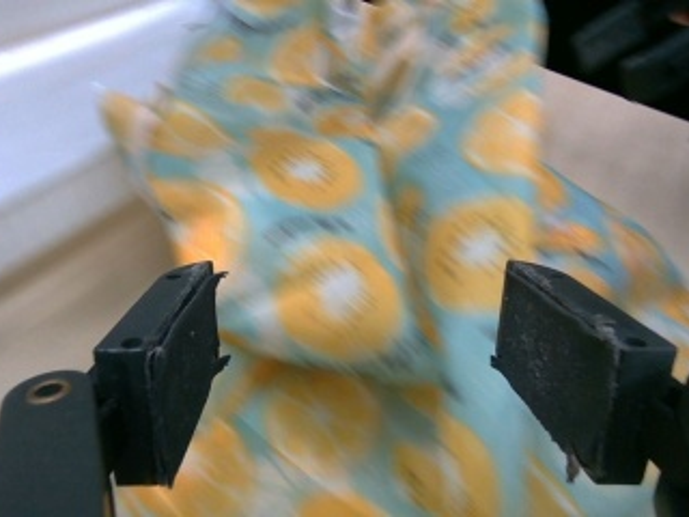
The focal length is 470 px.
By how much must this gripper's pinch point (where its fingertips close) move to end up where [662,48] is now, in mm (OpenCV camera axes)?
(157, -114, 130)

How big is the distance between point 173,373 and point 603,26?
0.33 m

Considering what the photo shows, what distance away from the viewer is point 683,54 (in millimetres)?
243

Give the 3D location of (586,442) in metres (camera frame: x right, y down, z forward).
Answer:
(0.038, 0.029, 0.076)

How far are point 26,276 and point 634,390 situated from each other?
0.881 feet

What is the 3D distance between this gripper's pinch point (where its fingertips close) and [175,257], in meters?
0.18

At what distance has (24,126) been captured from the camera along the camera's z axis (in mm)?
268

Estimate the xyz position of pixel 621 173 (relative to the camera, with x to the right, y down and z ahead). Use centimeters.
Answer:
(21.6, -6.7, 37.5)

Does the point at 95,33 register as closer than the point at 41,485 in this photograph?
No

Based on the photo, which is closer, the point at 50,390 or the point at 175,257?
the point at 50,390

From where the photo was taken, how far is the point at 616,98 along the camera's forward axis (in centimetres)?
45.9

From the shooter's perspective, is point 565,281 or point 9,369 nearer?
point 565,281

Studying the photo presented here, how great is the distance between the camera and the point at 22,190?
7.02 inches

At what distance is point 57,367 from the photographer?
20.8 cm

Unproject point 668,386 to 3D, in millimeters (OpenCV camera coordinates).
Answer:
(47, 18, 69)

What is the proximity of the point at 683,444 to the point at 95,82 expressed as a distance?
361 millimetres

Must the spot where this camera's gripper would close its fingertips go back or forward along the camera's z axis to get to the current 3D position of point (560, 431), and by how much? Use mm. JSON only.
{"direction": "back", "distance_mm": 31}

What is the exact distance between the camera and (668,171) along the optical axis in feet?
1.26

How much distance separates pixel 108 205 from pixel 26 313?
6.9cm

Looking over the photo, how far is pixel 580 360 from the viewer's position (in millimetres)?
77

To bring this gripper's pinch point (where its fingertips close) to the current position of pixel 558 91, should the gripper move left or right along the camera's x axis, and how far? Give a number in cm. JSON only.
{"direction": "right", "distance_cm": 20.0}

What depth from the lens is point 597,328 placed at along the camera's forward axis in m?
0.07

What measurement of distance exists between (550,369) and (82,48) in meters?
0.38

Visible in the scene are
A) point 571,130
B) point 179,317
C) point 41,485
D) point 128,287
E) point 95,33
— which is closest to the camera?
point 41,485

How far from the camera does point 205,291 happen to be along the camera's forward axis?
0.298 feet

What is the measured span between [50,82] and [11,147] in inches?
2.97

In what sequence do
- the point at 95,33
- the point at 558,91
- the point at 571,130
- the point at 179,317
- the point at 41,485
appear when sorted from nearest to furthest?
1. the point at 41,485
2. the point at 179,317
3. the point at 95,33
4. the point at 571,130
5. the point at 558,91
